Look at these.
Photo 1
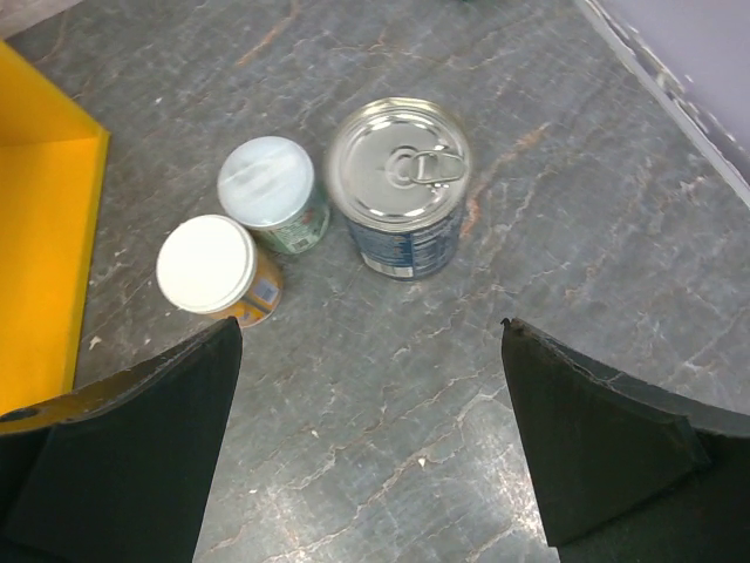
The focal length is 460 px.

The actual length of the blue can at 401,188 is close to 121 millimeters.
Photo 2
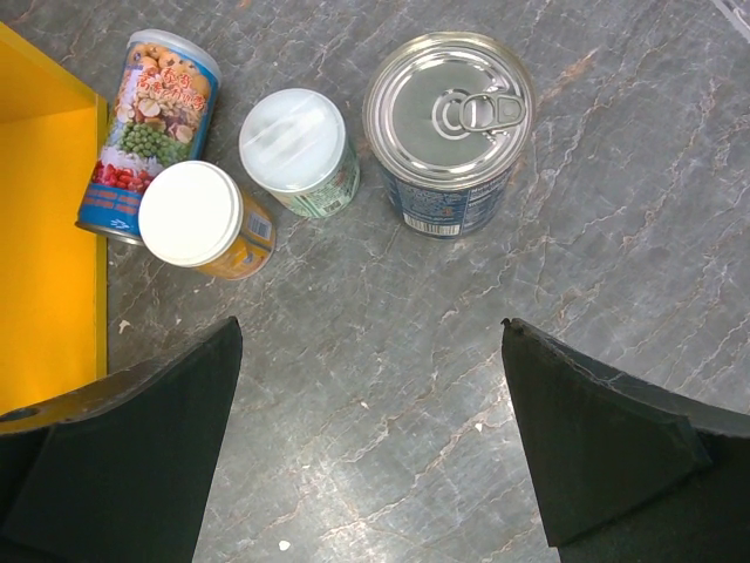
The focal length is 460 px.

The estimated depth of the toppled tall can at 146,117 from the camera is 307 millimeters.
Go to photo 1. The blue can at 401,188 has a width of 79 millimeters.
